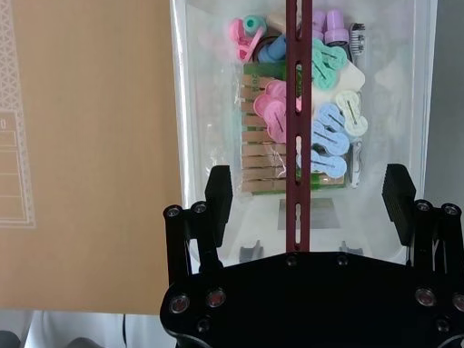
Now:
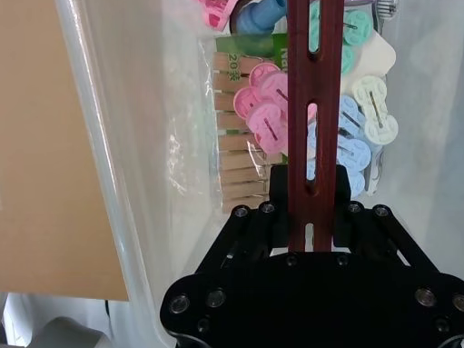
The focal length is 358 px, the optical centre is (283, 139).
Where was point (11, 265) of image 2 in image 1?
[40, 275]
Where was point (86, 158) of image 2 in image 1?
[113, 169]
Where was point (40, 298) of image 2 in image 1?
[60, 319]
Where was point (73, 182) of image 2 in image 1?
[100, 192]
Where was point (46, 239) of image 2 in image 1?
[74, 248]
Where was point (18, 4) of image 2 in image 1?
[62, 40]
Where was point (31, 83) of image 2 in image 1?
[68, 104]
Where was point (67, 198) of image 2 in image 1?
[94, 207]
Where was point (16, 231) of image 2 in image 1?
[47, 241]
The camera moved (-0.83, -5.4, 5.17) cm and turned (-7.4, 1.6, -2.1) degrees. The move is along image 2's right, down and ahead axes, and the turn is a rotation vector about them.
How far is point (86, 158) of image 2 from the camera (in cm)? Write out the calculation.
In image 1: (113, 169)
Lens distortion: small
Without the rotation = (113, 169) rotated by (7.4, -1.6, 2.1) degrees = (101, 116)
Disparity in y = 116 - 158 = -42 px
Pixels from centre = 116 - 139 = -23 px
Depth = (focal length × move down - pixels from centre × move ahead) / disparity = (358 × (-5.4) - (-23) × 5.17) / (-42) = (-1933.2 - (-118.91)) / (-42) = -1814.29 / (-42) = 43.2 cm
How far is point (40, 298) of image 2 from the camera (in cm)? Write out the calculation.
In image 1: (60, 319)
Lens distortion: small
Without the rotation = (60, 319) rotated by (7.4, -1.6, 2.1) degrees = (53, 259)
Disparity in y = 259 - 298 = -39 px
Pixels from centre = 259 - 139 = 120 px
Depth = (focal length × move down - pixels from centre × move ahead) / disparity = (358 × (-5.4) - 120 × 5.17) / (-39) = (-1933.2 - 620.4) / (-39) = -2553.6 / (-39) = 65.5 cm
